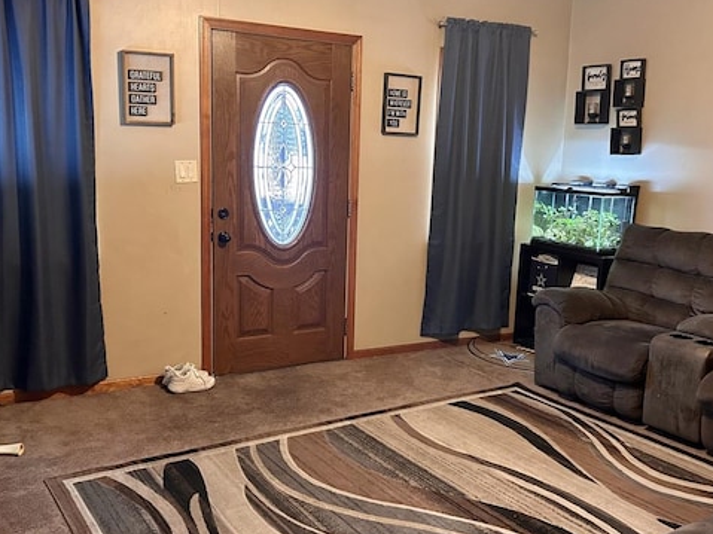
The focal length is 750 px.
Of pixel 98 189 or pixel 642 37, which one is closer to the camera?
pixel 98 189

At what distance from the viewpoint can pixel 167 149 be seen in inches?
166

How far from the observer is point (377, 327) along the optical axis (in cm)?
510

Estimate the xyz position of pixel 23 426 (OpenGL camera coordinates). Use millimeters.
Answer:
(-1647, -787, -3712)

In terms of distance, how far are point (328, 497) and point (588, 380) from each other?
1.79m

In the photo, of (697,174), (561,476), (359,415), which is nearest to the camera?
(561,476)

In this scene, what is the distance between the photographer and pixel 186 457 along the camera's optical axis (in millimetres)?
3393

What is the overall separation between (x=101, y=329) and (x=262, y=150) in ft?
4.55

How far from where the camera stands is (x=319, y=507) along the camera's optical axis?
2.98m

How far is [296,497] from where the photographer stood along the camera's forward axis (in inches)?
121

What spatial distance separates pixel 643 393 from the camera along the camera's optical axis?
3892 mm

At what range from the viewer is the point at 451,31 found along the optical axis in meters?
4.92

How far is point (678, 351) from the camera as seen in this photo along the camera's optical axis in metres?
3.70

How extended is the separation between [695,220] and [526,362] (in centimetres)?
142

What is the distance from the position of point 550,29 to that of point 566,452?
323cm

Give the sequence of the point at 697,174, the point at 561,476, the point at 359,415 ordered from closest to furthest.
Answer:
the point at 561,476 < the point at 359,415 < the point at 697,174

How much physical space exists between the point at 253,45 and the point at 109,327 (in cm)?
182

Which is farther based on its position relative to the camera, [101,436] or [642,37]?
[642,37]

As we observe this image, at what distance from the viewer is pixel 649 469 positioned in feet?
11.3

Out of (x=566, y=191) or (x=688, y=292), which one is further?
(x=566, y=191)

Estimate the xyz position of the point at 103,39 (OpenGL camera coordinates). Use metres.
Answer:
(-1.33, 1.20, -3.96)

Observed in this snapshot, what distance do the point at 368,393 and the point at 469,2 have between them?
2.71m

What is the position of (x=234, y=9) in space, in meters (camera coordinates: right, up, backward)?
(-0.70, 1.47, -4.28)
